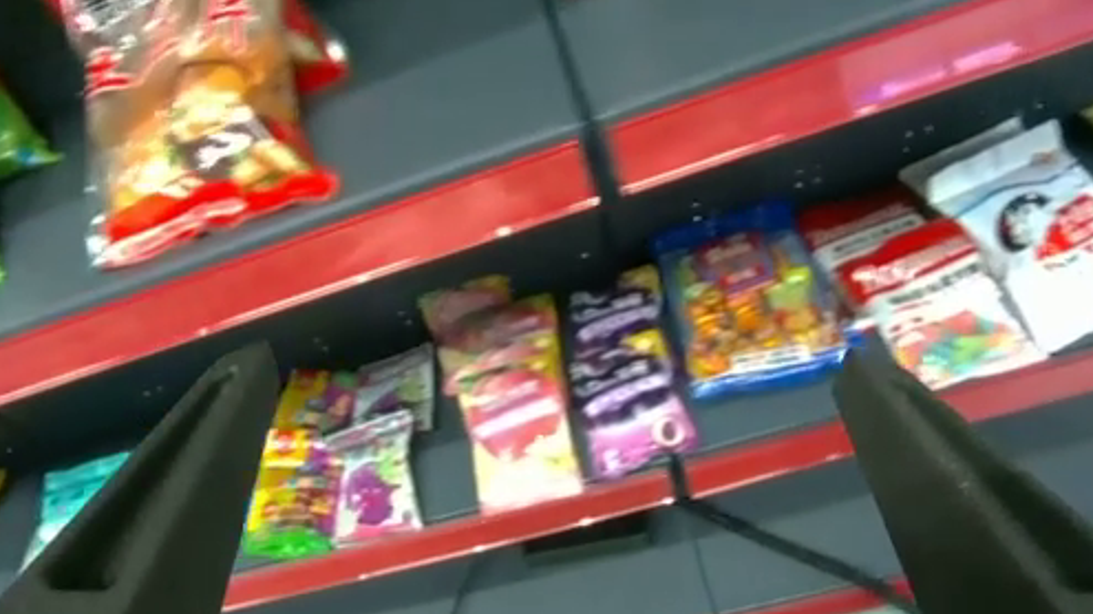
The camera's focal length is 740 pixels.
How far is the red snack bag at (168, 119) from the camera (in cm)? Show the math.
Real span ≈ 14.0 cm
Opposite edges: (88, 130), (296, 104)
Span in pixels = √((296 − 88)² + (130 − 104)²) = 210 px
Depth = focal length × real span ÷ span in pixels = 740 × 14.0 ÷ 210 = 49.3 cm
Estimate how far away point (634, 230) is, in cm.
86.6
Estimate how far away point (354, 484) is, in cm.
82.6
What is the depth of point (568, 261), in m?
0.89
